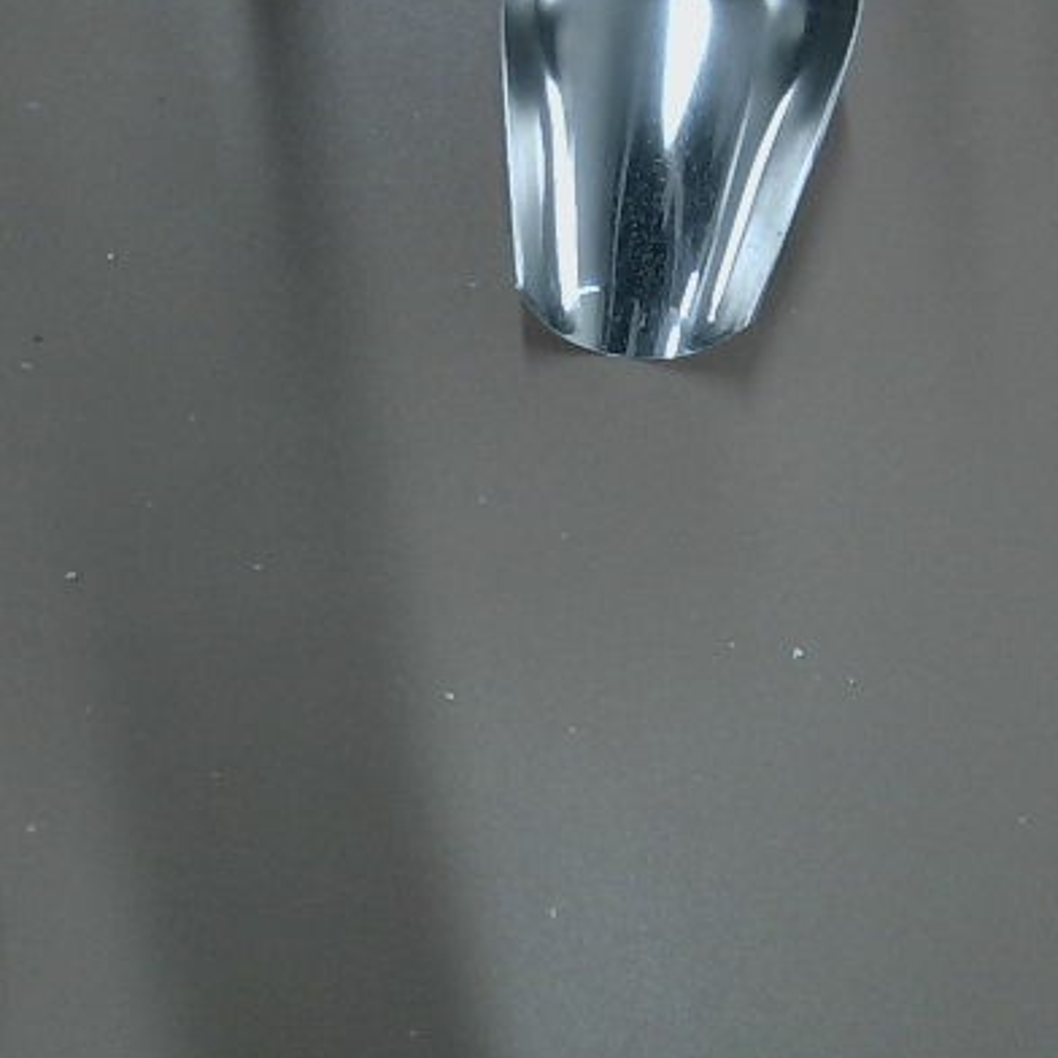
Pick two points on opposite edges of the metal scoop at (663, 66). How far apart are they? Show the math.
Actual span ≈ 9.3 cm
Endpoints: (506, 66), (846, 66)
Span in the image = 846 - 506 = 340 px
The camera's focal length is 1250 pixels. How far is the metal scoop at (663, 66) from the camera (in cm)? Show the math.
Depth = focal length * actual span / span in the image = 1250 * 9.3 / 340 = 34.2 cm
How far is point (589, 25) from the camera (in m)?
0.347
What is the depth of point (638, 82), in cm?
34.8
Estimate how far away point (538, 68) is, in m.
0.347
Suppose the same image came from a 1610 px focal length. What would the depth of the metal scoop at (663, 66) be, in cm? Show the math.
Depth = focal length * actual span / span in the image = 1610 * 9.3 / 340 = 44.0 cm
